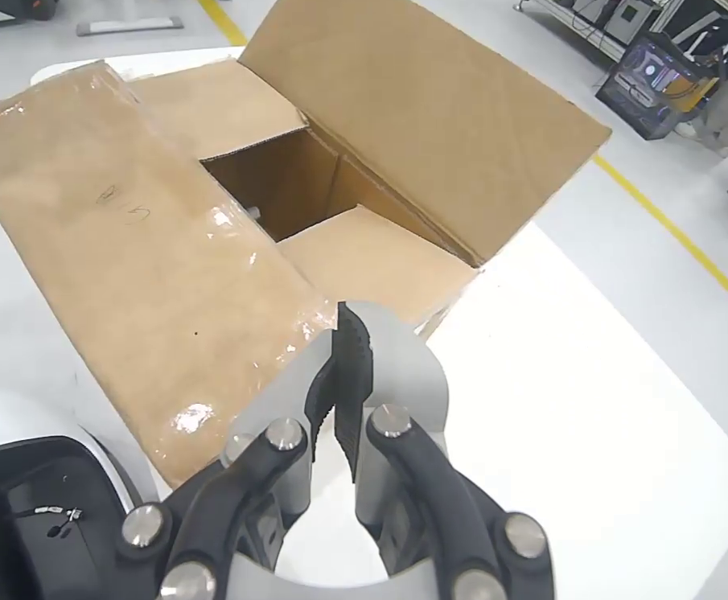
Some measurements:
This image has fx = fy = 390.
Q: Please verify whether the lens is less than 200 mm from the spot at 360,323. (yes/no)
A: yes
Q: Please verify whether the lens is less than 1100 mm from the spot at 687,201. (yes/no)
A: no
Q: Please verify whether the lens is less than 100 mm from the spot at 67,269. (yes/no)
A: no
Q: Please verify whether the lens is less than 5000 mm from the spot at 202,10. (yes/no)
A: yes
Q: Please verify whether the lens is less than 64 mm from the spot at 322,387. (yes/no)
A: no
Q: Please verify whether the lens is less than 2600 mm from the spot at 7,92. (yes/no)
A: yes
